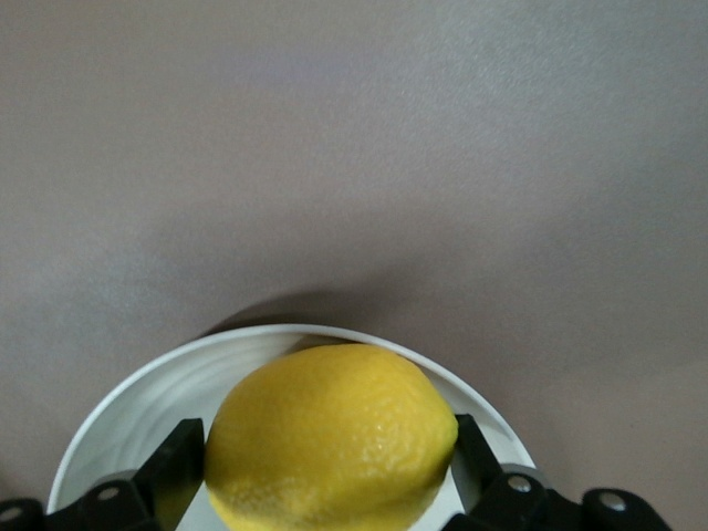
Operator: If you measured straight from the point at (x=90, y=246) to the point at (x=310, y=81) with a ruler, what would you get?
Robot: Around 107 mm
Operator: The point at (x=687, y=233): more than 300 mm from the lens or not?
Robot: No
Operator: Less than 400 mm from the camera: is that where the point at (x=66, y=71) is?
Robot: Yes
Operator: Is the point at (x=431, y=214) out past 100 mm from the camera?
Robot: Yes
Operator: what is distance of the point at (x=362, y=25) to the camera
Robot: Around 150 mm
